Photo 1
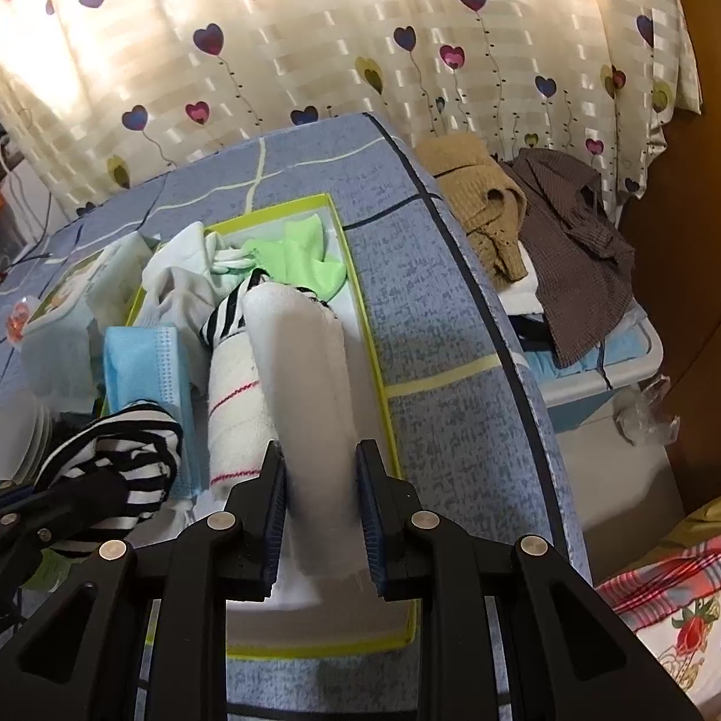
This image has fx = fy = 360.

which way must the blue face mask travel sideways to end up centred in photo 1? right
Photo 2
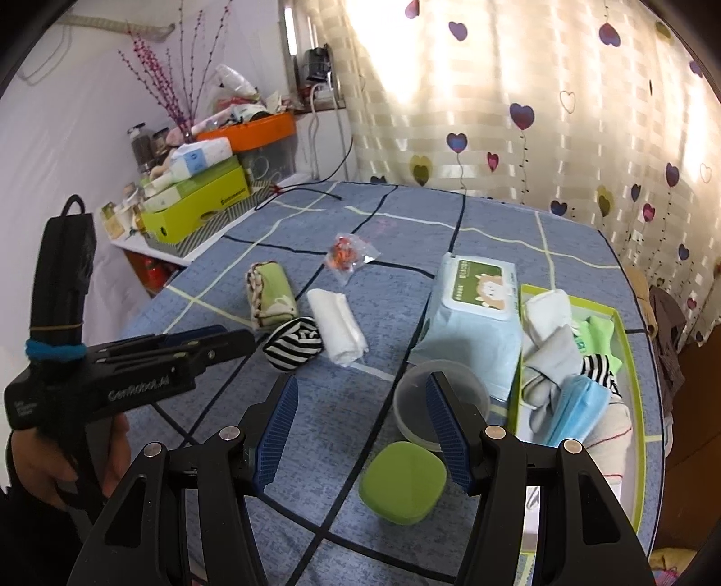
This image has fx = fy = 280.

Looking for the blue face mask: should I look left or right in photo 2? right
